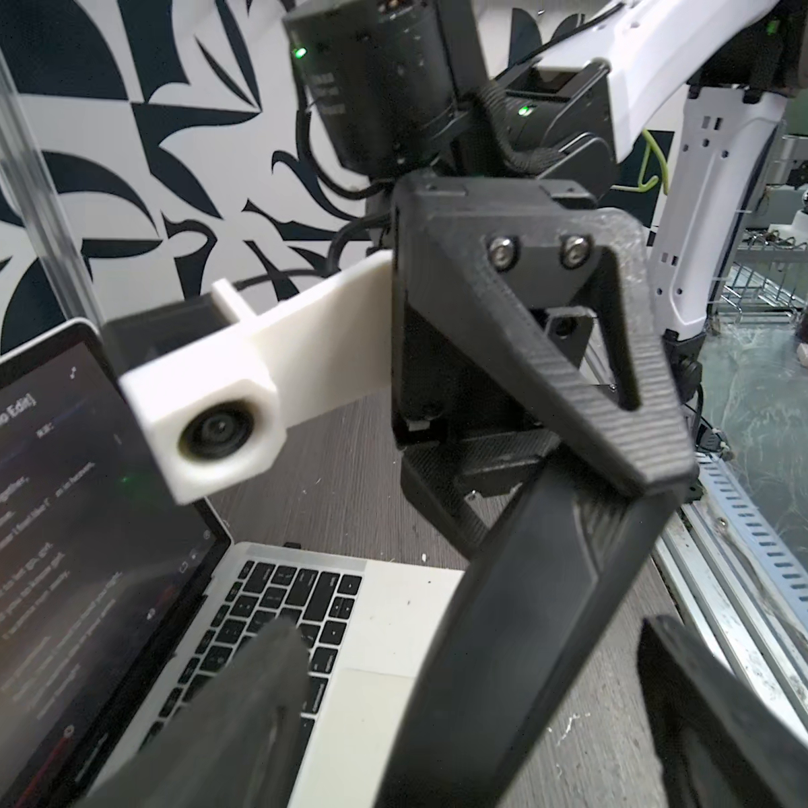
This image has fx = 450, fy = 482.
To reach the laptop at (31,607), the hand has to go left.
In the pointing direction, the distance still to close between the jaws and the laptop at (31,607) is 4.3 inches.
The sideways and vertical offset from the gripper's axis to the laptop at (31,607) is 9.5 inches left and 5.0 inches down.
